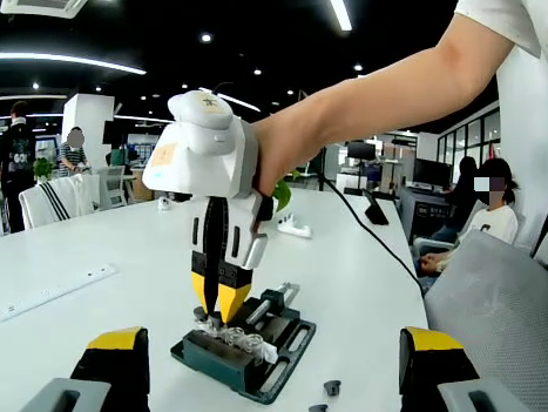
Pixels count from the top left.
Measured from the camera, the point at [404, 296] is 0.400 metres away.
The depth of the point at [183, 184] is 0.156 metres.
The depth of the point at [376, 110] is 0.189 metres.
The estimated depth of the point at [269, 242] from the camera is 0.675 metres.
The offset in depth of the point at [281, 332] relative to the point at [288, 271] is -0.228 metres.
